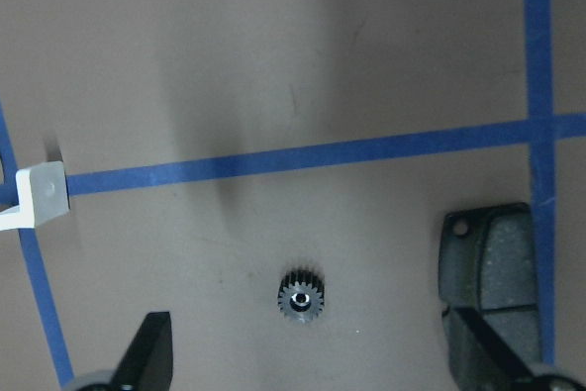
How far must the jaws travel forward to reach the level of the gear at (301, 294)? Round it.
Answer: 5 cm
